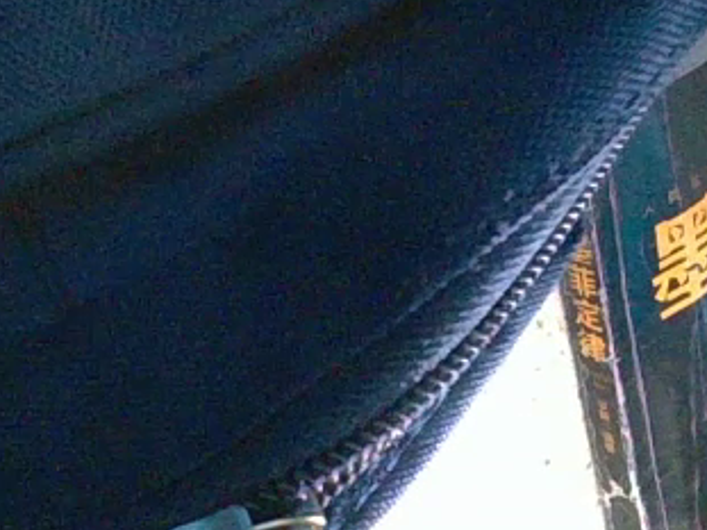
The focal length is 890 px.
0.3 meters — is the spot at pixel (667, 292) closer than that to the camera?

yes

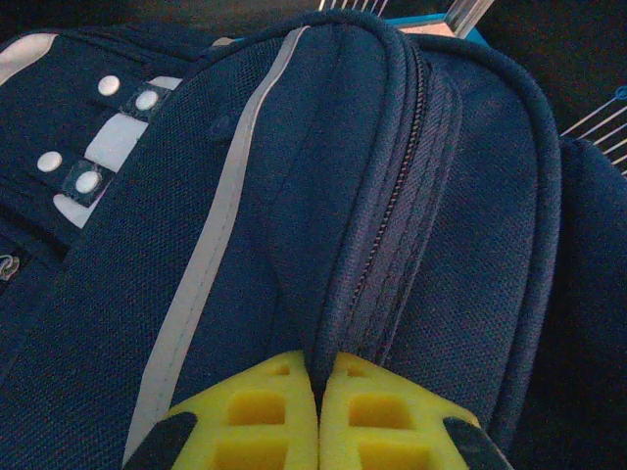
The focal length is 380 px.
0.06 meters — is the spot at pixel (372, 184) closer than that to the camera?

no

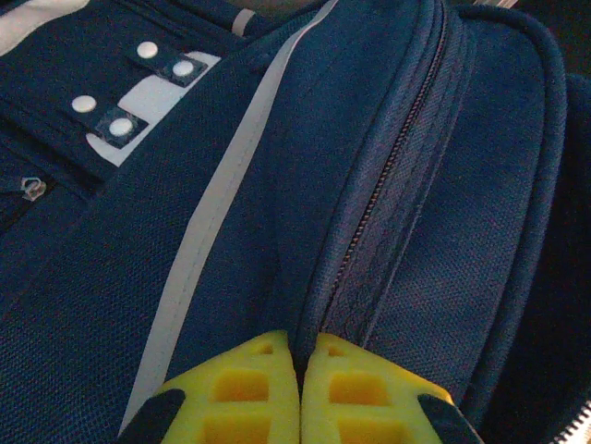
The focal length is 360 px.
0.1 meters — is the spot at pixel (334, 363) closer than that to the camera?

yes

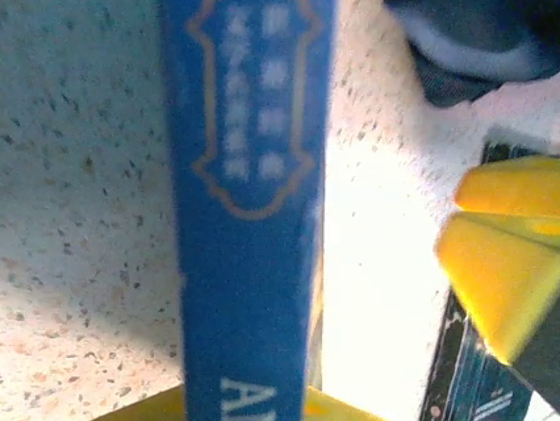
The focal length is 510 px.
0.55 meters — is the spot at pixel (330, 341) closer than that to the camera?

yes

